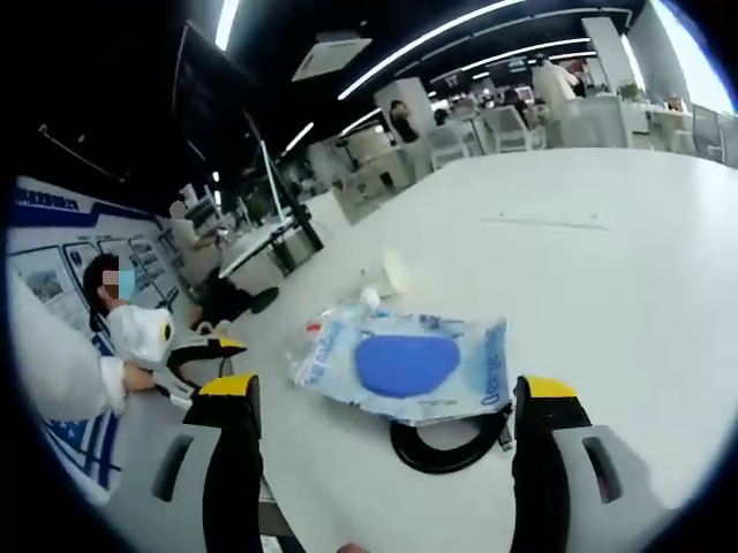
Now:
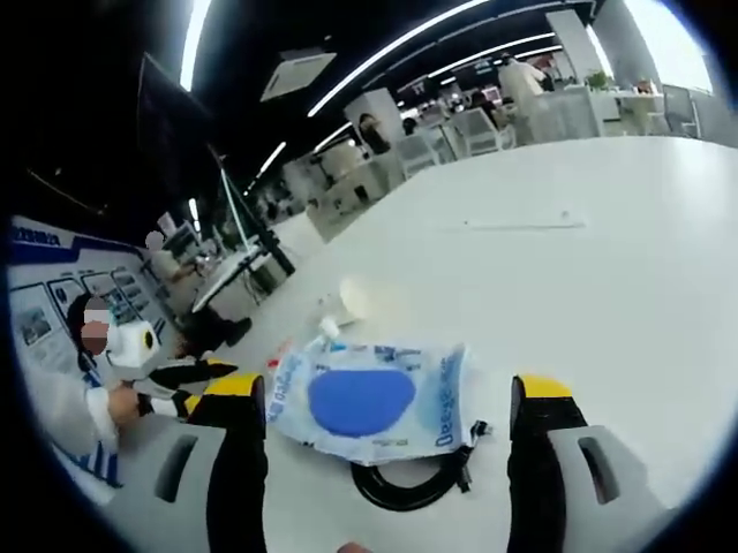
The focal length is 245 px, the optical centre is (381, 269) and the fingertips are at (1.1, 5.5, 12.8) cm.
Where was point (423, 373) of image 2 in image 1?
[468, 341]
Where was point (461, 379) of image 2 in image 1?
[506, 346]
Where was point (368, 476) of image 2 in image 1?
[410, 437]
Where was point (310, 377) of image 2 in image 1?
[356, 341]
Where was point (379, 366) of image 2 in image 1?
[425, 334]
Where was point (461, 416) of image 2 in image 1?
[508, 377]
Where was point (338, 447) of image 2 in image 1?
[386, 407]
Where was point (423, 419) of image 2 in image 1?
[469, 381]
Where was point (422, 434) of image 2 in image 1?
[469, 395]
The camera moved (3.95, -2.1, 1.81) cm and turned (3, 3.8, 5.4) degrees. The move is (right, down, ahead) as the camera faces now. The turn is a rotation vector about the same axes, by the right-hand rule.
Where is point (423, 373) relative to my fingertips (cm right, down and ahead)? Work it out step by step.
In image 1: (468, 341)
Lens distortion: too large to triangulate
Depth by eye ~ 21.1 cm
Right of the camera ~ 3.9 cm
Down from the camera ~ 9.7 cm
From the fingertips = (right, down, depth) - fingertips = (3.9, 9.7, 21.1) - (1.1, 5.5, 12.8) = (2.8, 4.2, 8.3) cm
Is that point where the fingertips would close? no
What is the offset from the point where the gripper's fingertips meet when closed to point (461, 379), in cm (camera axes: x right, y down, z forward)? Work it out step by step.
In image 1: (506, 346)
Lens distortion: too large to triangulate
Depth by eye ~ 17.3 cm
Right of the camera ~ 6.4 cm
Down from the camera ~ 8.8 cm
From the fingertips = (right, down, depth) - fingertips = (6.4, 8.8, 17.3) - (1.1, 5.5, 12.8) = (5.3, 3.3, 4.5) cm
Is that point where the fingertips would close? no
